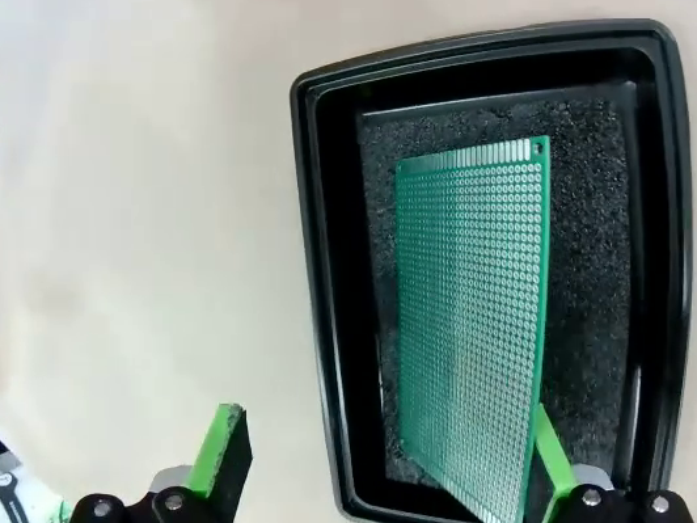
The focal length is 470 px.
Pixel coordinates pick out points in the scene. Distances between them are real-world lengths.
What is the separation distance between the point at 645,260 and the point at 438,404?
0.300ft

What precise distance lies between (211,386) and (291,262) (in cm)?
9.8

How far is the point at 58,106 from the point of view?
322 mm

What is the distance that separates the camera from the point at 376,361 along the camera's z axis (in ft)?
0.650

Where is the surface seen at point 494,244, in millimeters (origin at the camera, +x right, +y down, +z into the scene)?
(44, -5, 136)

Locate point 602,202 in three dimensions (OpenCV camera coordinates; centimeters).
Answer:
(8.9, -2.2, 15.0)

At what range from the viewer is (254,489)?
0.262 meters

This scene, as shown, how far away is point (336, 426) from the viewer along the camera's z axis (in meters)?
0.191

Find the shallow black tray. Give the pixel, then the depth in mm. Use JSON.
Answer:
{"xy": [317, 285], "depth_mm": 184}

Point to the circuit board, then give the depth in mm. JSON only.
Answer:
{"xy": [472, 337], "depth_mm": 146}

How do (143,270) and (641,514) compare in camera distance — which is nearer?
(641,514)

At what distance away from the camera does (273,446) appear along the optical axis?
24.8cm

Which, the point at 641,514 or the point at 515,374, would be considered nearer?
the point at 641,514

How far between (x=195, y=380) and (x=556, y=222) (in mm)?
220

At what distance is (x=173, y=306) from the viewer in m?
0.272

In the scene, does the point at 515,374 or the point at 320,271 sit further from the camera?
the point at 320,271

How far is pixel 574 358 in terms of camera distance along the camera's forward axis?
160 millimetres

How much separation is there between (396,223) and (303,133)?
0.168ft

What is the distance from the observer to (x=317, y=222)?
0.596 ft
